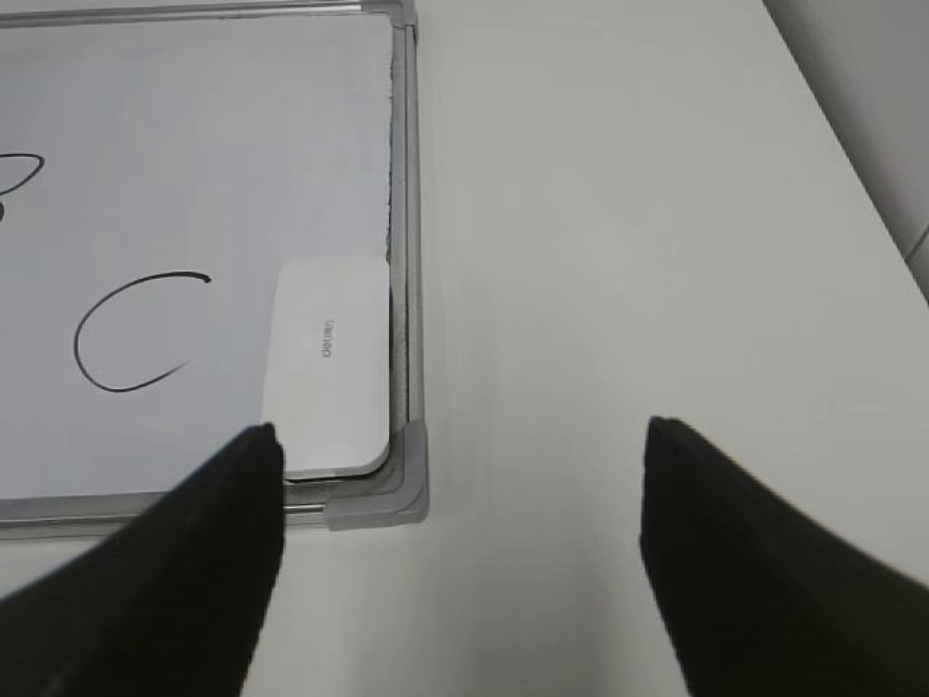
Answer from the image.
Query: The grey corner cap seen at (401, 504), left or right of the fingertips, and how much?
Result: 25 millimetres left, more or less.
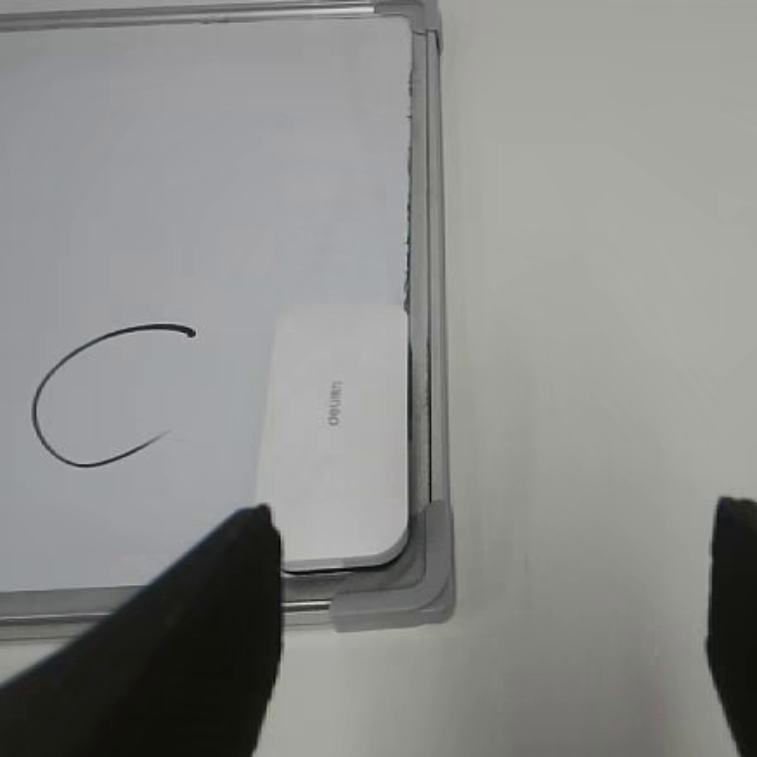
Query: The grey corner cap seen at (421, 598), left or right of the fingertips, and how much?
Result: 25 millimetres left, more or less.
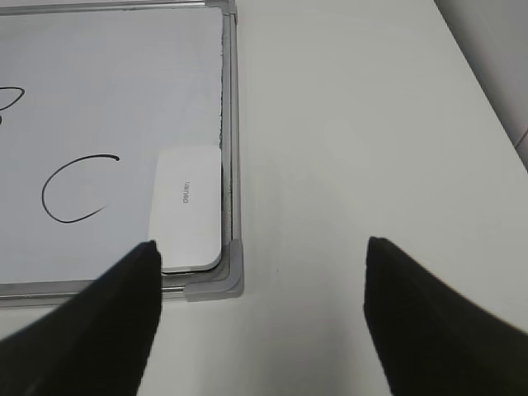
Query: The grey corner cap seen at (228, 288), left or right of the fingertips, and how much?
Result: 25 millimetres left, more or less.
